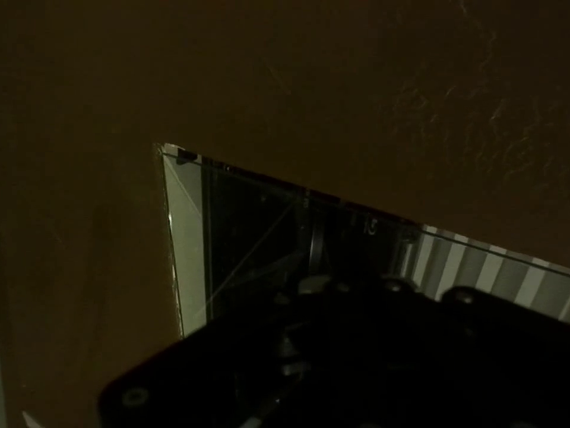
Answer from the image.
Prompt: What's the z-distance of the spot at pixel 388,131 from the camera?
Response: I'd say 13.2 in.

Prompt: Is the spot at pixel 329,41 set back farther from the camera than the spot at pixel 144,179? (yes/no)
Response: no

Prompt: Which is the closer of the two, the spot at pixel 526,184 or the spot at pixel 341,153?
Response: That would be the spot at pixel 526,184.

